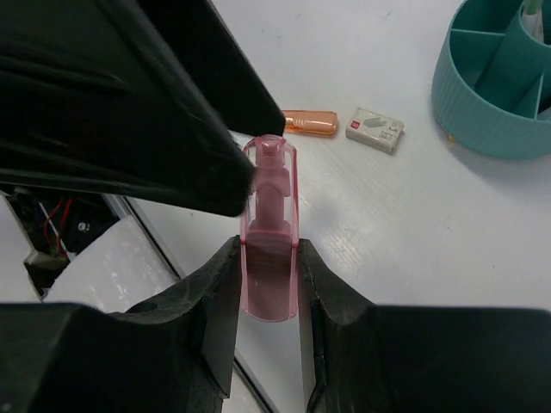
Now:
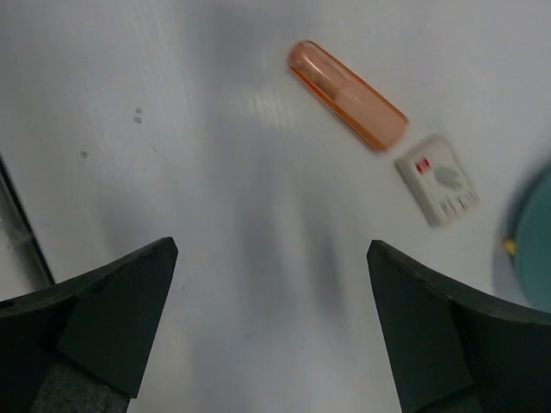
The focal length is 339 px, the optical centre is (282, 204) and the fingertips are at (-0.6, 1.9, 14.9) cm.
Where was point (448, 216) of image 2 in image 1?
[391, 140]
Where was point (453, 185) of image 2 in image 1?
[380, 124]
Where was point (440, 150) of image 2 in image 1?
[360, 113]
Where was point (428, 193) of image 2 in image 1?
[370, 135]
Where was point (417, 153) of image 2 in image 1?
[350, 122]
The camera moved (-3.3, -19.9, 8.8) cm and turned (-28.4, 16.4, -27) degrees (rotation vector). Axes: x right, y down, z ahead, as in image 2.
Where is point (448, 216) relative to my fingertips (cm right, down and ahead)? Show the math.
Same point in image 1: (391, 140)
Lens distortion: small
Without the rotation = (391, 140) rotated by (28.4, -16.4, 27) degrees = (366, -4)
Parallax in y = -4 - 216 = -220 px
Pixels from centre = -4 - 204 = -208 px
Depth = (focal length * move down - pixels from centre * move ahead) / parallax = (339 * (-19.9) - (-208) * 8.8) / (-220) = (-6746.1 - (-1830.4)) / (-220) = -4915.7 / (-220) = 22.3 cm
Right of the camera = (x - centre x) * depth / focal length = (448 - 282) * 22.3 / 339 = 10.9 cm
Down from the camera = (y - centre y) * depth / focal length = (216 - 204) * 22.3 / 339 = 0.8 cm
Offset = (right, down, depth) - fingertips = (10.9, 0.8, 22.3) - (-0.6, 1.9, 14.9) = (11.5, -1.1, 7.4) cm
Would closing now pinch that exact spot? no
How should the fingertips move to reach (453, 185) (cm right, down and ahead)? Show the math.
Same point in image 1: (380, 124)
Lens distortion: small
Without the rotation = (380, 124) rotated by (28.4, -16.4, 27) degrees = (367, -30)
Parallax in y = -30 - 185 = -215 px
Pixels from centre = -30 - 204 = -234 px
Depth = (focal length * move down - pixels from centre * move ahead) / parallax = (339 * (-19.9) - (-234) * 8.8) / (-215) = (-6746.1 - (-2059.2)) / (-215) = -4686.9 / (-215) = 21.8 cm
Right of the camera = (x - centre x) * depth / focal length = (453 - 282) * 21.8 / 339 = 11.0 cm
Down from the camera = (y - centre y) * depth / focal length = (185 - 204) * 21.8 / 339 = -1.2 cm
Offset = (right, down, depth) - fingertips = (11.0, -1.2, 21.8) - (-0.6, 1.9, 14.9) = (11.6, -3.1, 6.9) cm
Would closing now pinch that exact spot? no
